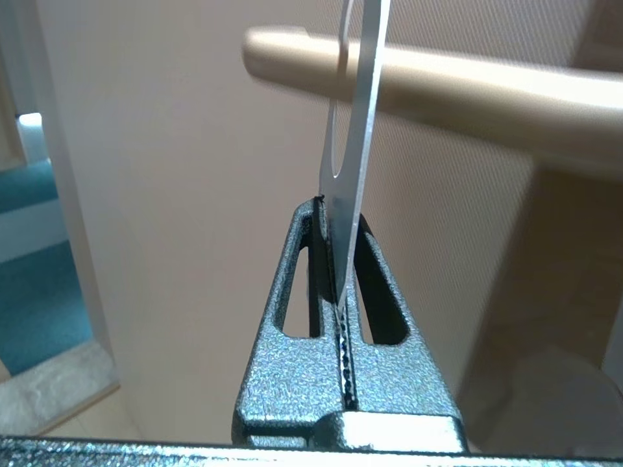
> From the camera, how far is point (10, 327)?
136.5 centimeters.
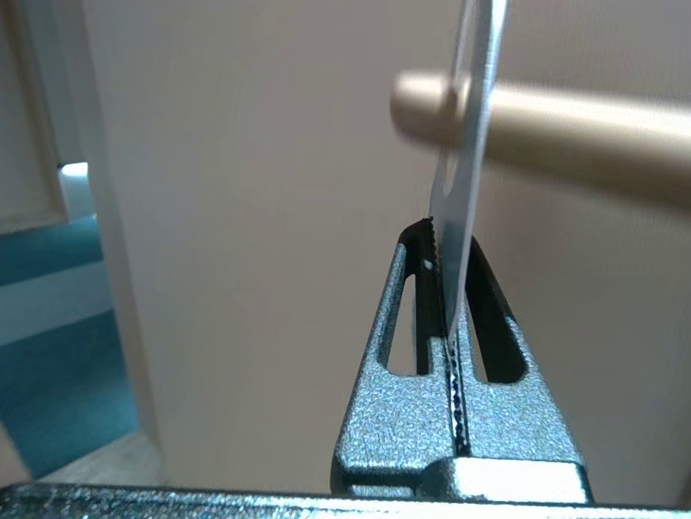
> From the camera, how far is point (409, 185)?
22.5 centimeters.
